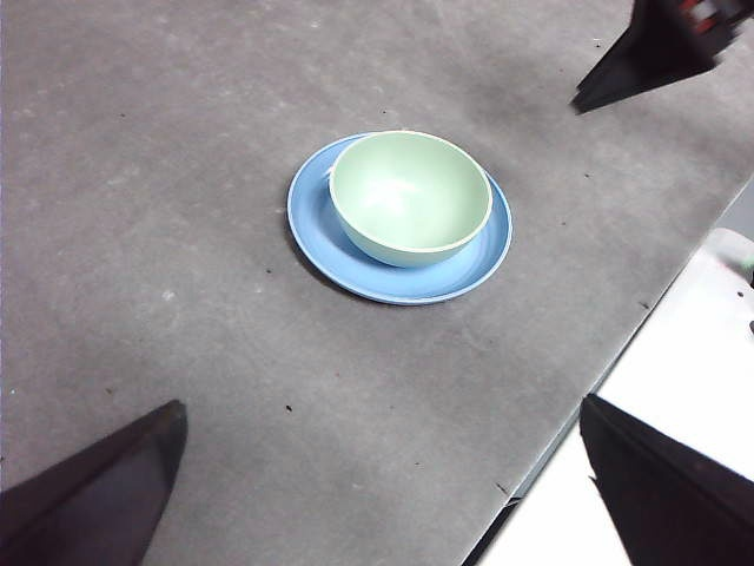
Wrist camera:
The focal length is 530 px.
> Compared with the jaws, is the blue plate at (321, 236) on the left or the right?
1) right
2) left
2
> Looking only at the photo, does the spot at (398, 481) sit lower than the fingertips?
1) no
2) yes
2
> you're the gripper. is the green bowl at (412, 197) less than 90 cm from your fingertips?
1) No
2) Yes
2
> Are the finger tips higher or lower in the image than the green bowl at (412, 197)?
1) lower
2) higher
1
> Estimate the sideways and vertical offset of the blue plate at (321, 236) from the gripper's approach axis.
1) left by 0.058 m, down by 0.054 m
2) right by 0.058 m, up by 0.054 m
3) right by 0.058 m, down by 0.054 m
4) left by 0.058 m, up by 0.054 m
1
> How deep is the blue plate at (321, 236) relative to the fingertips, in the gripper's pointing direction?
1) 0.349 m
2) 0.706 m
1
